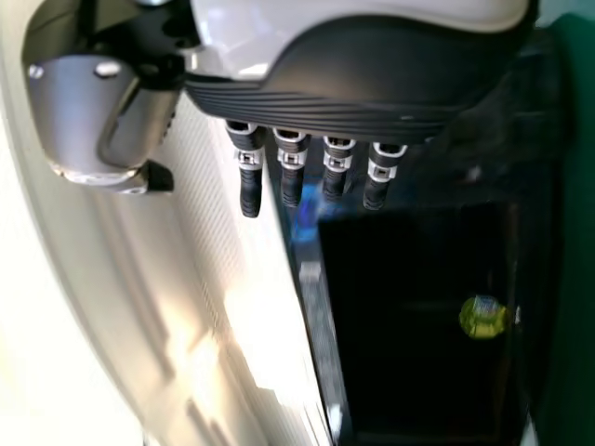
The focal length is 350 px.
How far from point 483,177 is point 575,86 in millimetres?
102

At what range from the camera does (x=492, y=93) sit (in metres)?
0.230

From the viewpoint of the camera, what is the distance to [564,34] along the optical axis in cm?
20.5

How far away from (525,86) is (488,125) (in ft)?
0.136

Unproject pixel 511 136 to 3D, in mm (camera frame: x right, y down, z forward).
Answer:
(141, -61, 234)

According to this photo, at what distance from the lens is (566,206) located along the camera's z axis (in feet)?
0.809

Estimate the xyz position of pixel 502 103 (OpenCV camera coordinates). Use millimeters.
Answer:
(132, -84, 229)

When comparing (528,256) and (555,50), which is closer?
(555,50)

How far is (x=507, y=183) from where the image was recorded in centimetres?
26.4

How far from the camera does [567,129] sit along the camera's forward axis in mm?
226

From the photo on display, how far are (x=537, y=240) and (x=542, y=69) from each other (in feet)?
0.485

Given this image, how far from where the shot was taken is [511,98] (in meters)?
0.226

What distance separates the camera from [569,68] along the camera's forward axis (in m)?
0.207

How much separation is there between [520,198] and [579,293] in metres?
0.094

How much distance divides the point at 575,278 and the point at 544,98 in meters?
0.146

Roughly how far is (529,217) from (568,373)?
0.473 feet

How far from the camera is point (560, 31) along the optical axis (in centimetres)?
21.0

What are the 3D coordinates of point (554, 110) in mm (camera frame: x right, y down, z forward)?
(171, -80, 218)

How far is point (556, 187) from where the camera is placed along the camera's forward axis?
25.4 centimetres
